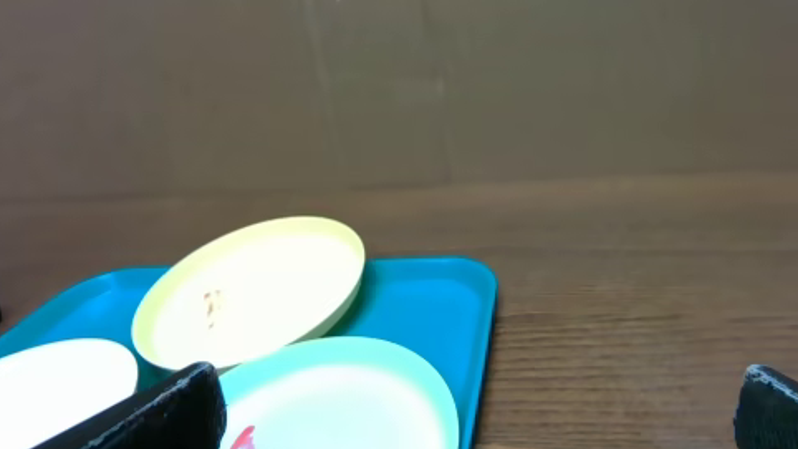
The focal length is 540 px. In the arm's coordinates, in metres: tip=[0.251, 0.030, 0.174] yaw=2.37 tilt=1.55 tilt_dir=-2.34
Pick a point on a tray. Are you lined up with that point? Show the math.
Tray: at (424, 305)
Spot straight below the gripper: below the picture
Gap right in the picture ≈ -0.068 m
Gap up in the picture ≈ 0.282 m
Picture right, in the arm's axes = (cos(yaw), sin(yaw)) = (cos(2.37), sin(2.37)) = (-0.717, 0.697)
Picture up, in the arm's axes = (-sin(yaw), cos(yaw)) = (-0.697, -0.717)
Move = gap right · picture right + gap up · picture up = -0.068 · (-0.717, 0.697) + 0.282 · (-0.697, -0.717) = (-0.148, -0.250) m
New position = tip + move = (0.251, 0.030) + (-0.148, -0.250) = (0.103, -0.220) m
Length of the move = √((-0.148)² + (-0.250)²) = 0.291 m
Lined up (within 0.02 m)? 0.291 ≥ 0.02, so no
